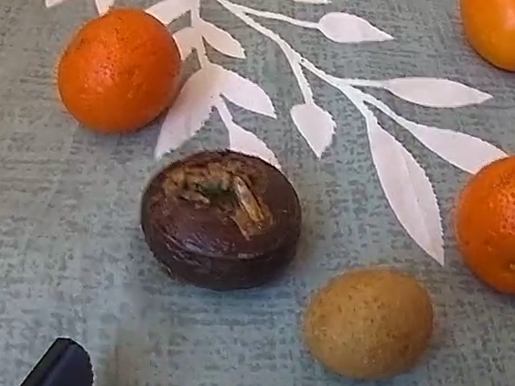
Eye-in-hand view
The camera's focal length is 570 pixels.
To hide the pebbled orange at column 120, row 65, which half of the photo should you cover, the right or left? left
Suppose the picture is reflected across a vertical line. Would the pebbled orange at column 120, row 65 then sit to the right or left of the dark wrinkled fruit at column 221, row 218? right
